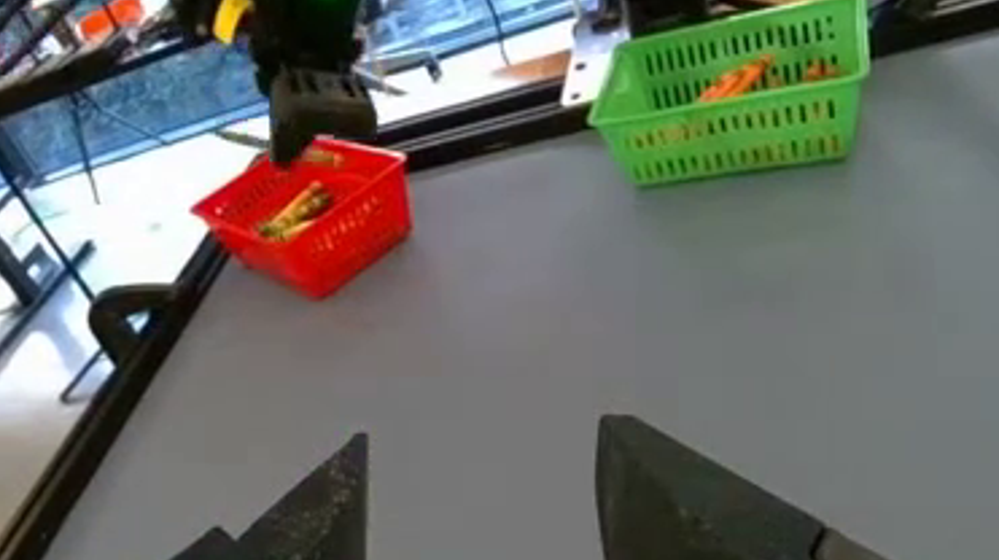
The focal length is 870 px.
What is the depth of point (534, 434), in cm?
41.9
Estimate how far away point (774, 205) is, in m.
0.488
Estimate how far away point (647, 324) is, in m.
0.450
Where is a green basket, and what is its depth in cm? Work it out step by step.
Position in the image: (679, 138)
Endpoints: (589, 113), (869, 73)
Span in the image = √((869 − 589)² + (113 − 73)²) = 283 px
Physical span ≈ 15.7 cm
Depth = focal length × physical span / span in the image = 870 × 15.7 / 283 = 48.3 cm
